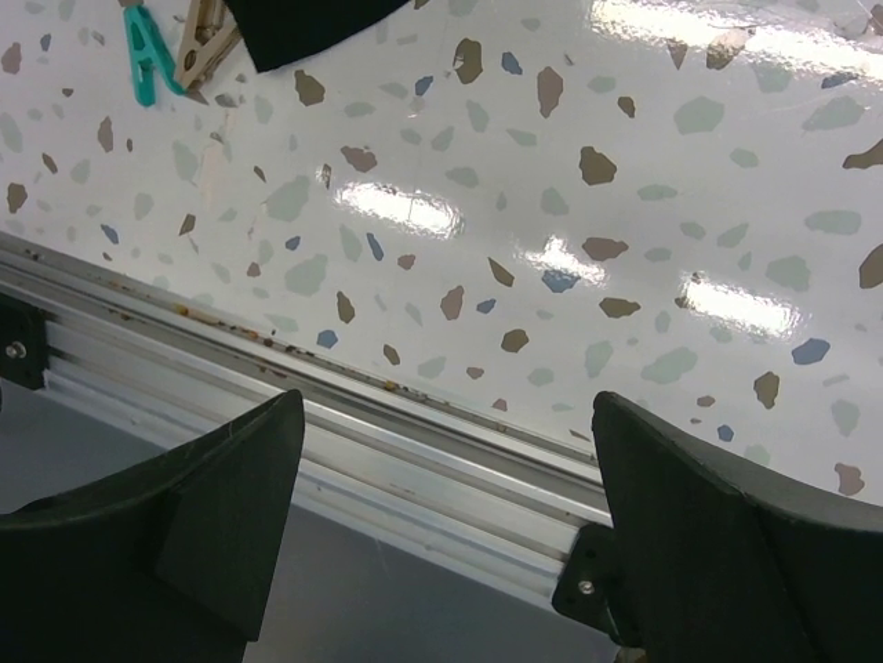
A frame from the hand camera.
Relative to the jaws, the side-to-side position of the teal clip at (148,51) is 6.5 inches left.
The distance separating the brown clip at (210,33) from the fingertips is 10.0 inches.
